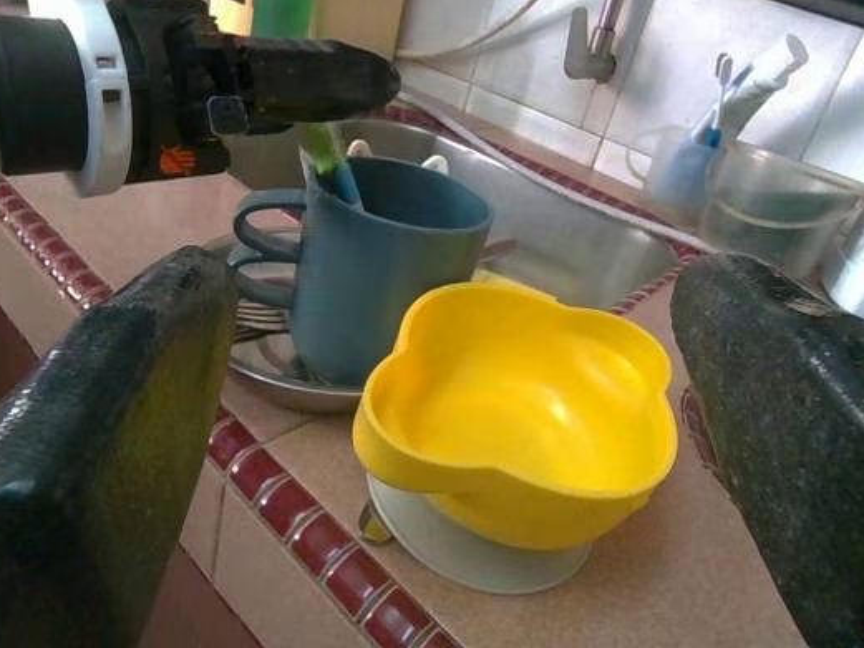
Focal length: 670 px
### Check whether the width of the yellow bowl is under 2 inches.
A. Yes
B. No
B.

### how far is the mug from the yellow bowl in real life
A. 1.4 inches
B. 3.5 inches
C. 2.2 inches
B.

